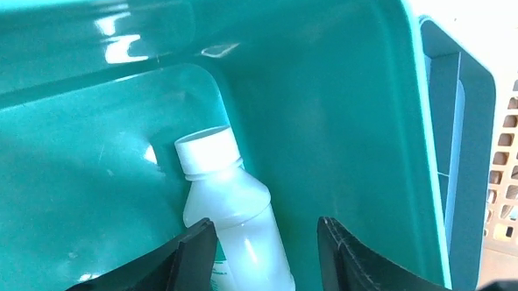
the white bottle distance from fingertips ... 41 millimeters
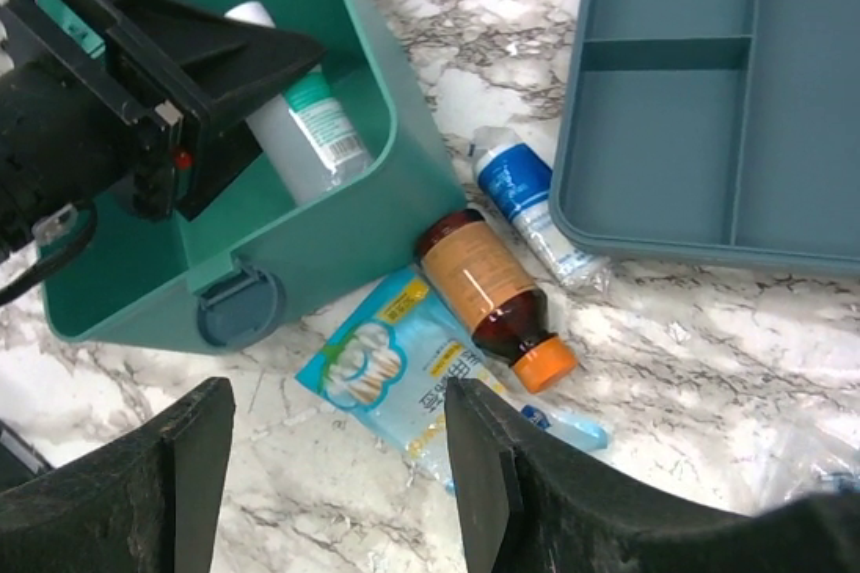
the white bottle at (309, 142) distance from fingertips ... 169 millimeters
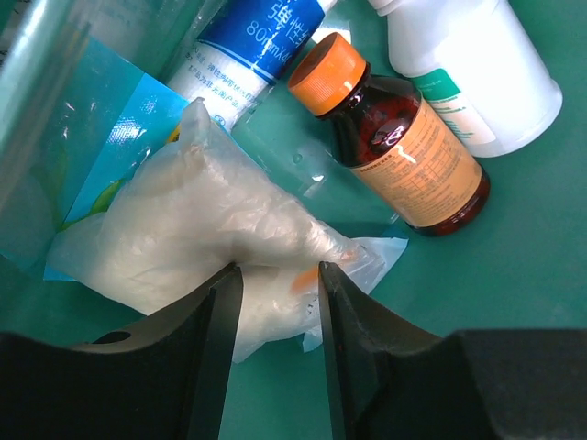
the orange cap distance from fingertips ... 77 millimeters
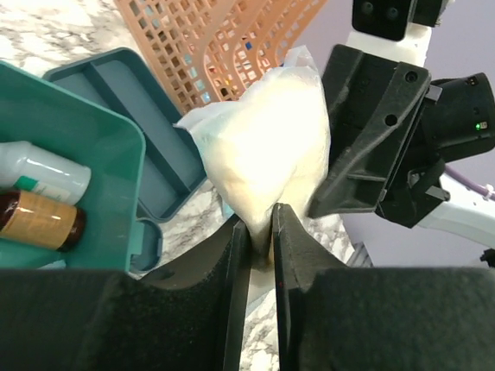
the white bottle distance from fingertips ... 266 millimeters
